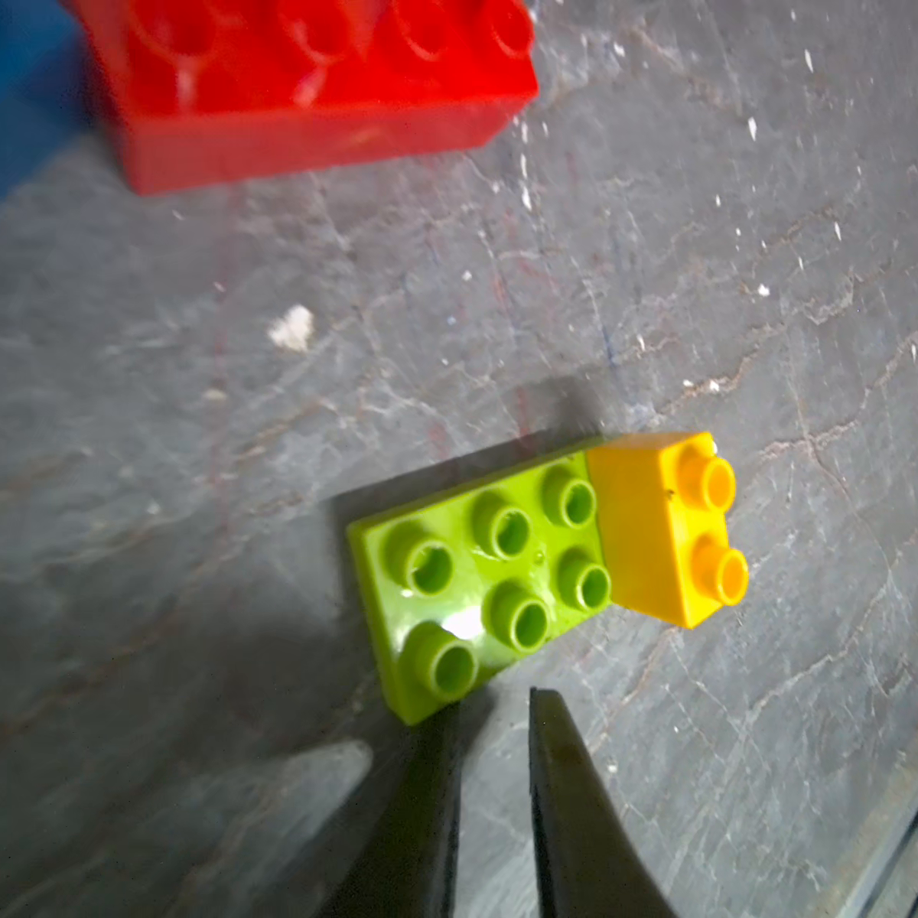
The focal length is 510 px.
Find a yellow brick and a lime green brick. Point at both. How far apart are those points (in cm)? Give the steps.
Yellow brick: pixel (662, 480), depth ≈ 9.1 cm
Lime green brick: pixel (483, 571), depth ≈ 8.8 cm
Difference across the image ≈ 3.5 cm
Depth difference = 9.1 - 8.8 = 0.3 cm
Straight-line distance = √(difference across the image² + depth difference²) = √(3.5² + 0.3²) = 3.5 cm
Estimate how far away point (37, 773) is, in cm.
6.5
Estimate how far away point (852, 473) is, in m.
0.19
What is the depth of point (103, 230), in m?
0.07
